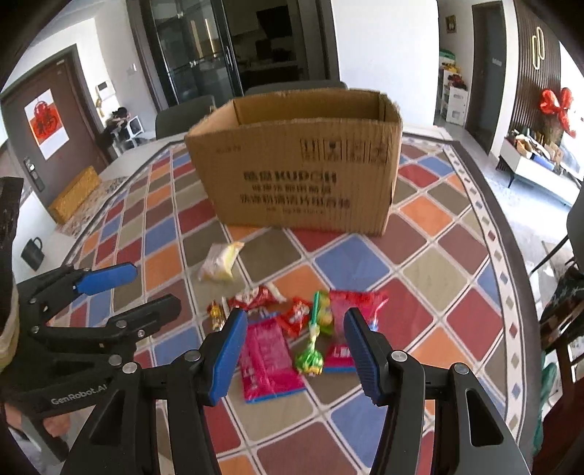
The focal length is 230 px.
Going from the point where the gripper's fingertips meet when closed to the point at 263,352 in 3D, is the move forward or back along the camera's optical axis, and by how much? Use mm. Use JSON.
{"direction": "forward", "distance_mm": 60}

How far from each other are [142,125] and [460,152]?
94.44 inches

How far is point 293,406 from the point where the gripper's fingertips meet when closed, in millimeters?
108

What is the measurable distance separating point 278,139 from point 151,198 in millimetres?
396

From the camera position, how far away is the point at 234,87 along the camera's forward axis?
4.199ft

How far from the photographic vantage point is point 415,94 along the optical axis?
3.096ft

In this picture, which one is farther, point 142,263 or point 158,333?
point 142,263

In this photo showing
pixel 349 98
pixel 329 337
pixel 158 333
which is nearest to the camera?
pixel 329 337

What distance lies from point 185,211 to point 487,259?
1.604 ft

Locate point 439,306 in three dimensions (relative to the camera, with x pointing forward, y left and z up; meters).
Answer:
(0.202, -0.157, -0.059)

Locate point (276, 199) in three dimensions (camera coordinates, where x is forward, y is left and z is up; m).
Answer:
(0.259, 0.022, 0.061)

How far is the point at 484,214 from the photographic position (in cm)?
27.0

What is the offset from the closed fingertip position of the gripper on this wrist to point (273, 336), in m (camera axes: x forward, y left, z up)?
(0.070, 0.021, -0.042)

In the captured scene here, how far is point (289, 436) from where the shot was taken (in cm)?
14.8

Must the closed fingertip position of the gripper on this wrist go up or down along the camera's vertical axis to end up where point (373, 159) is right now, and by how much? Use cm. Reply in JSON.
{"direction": "up", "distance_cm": 12.2}

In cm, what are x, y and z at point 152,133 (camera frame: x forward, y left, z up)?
(156.9, 131.8, 109.1)

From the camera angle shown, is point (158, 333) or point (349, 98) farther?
point (349, 98)

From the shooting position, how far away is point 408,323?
199 mm

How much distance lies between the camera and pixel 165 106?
143.1cm

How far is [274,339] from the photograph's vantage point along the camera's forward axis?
0.196 metres

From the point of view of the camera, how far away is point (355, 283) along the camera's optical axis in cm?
23.8

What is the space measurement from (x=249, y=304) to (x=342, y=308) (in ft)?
0.300

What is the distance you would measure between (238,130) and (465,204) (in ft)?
1.161

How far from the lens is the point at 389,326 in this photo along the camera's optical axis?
0.201m

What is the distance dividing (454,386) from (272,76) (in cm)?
367.1

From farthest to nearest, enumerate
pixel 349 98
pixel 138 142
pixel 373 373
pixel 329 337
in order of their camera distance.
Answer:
pixel 138 142 > pixel 349 98 > pixel 329 337 > pixel 373 373

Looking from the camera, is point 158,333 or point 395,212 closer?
point 158,333
